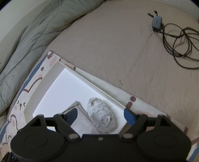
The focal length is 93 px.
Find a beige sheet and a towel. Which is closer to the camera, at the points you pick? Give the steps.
Beige sheet: pixel (112, 37), depth ≈ 35.6 cm
Towel: pixel (102, 114), depth ≈ 17.8 cm
Depths: 17.8 < 35.6
Closer to the camera: towel
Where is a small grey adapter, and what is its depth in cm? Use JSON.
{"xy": [156, 20], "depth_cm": 26.9}
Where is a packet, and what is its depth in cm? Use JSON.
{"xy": [81, 118], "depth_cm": 20.8}
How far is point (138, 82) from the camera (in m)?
0.24
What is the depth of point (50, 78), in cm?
32.1
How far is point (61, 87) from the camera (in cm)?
30.5
